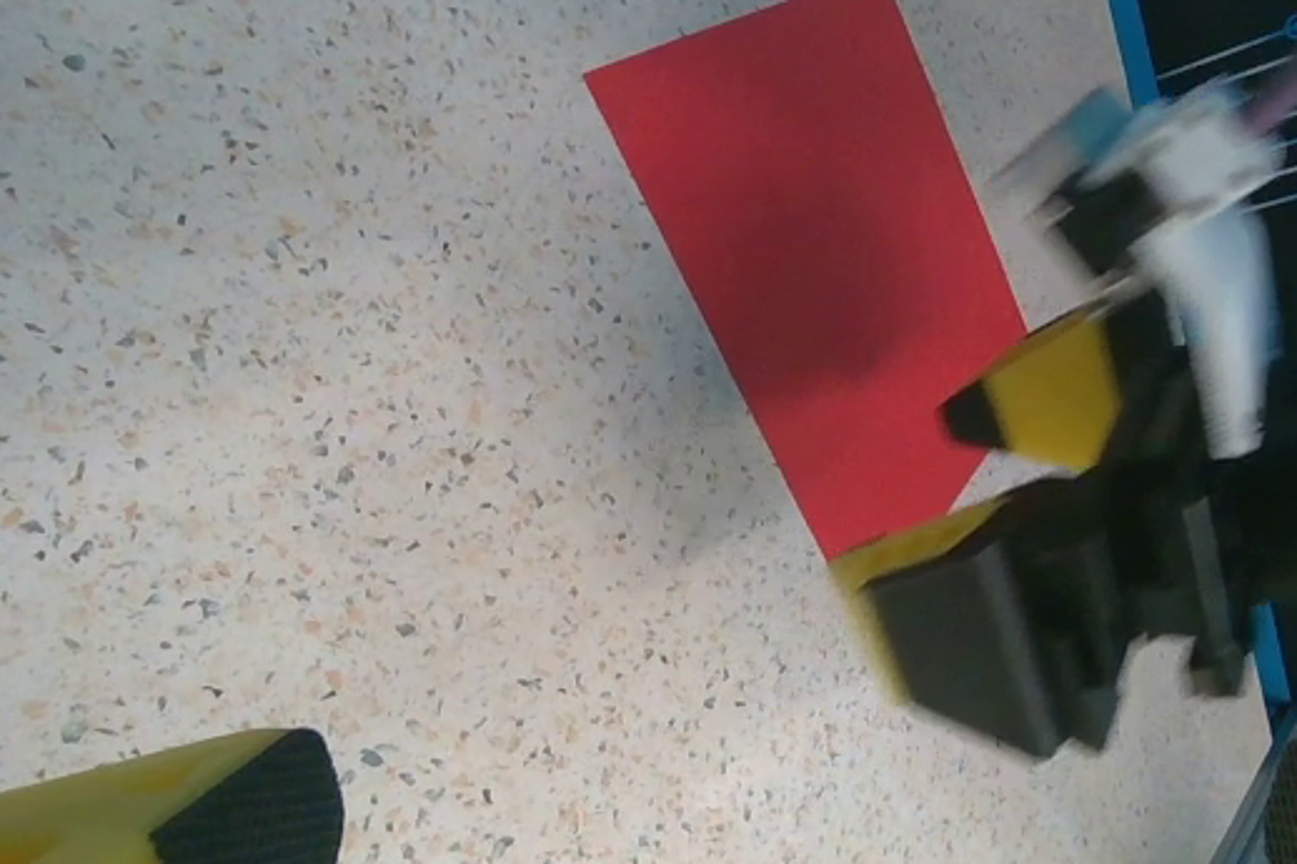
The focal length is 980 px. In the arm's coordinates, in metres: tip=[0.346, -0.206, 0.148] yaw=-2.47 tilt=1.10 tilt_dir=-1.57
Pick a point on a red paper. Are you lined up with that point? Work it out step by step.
Red paper: at (782, 138)
Spot straight below the gripper: (227, 745)
Gap right in the picture ≈ 0.146 m
Gap up in the picture ≈ 0.200 m
Picture right, in the arm's axes = (cos(yaw), sin(yaw)) = (cos(-2.47), sin(-2.47)) = (-0.783, -0.622)
Picture up, in the arm's axes = (-sin(yaw), cos(yaw)) = (0.622, -0.783)
Move = gap right × picture right + gap up × picture up = 0.146 × (-0.783, -0.622) + 0.200 × (0.622, -0.783) = (0.010, -0.247) m
Goal = tip + move = (0.346, -0.206) + (0.010, -0.247) = (0.356, -0.453) m
Distance to move = √(0.010² + (-0.247)²) = 0.247 m
Lined up (within 0.02 m)? 0.247 ≥ 0.02, so no
